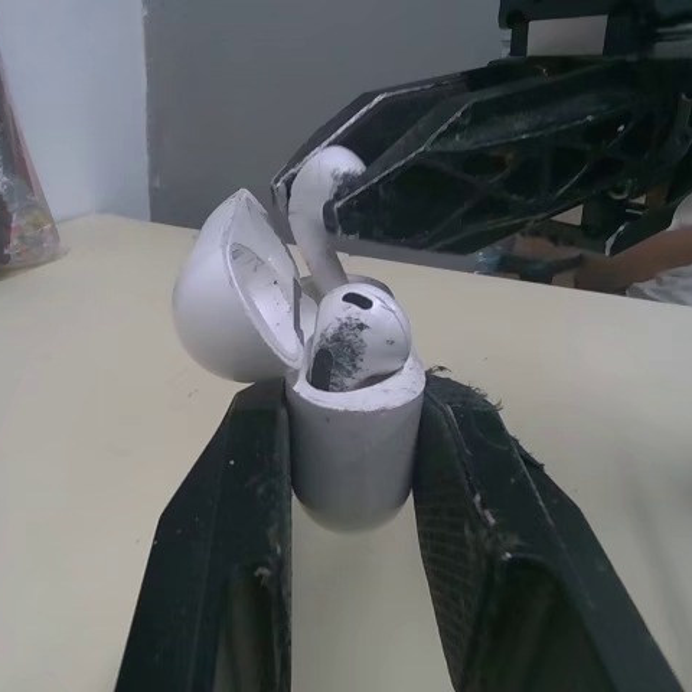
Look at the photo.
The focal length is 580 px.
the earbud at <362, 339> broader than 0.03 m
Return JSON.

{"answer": false}

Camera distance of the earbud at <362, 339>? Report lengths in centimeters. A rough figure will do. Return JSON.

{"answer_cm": 8}

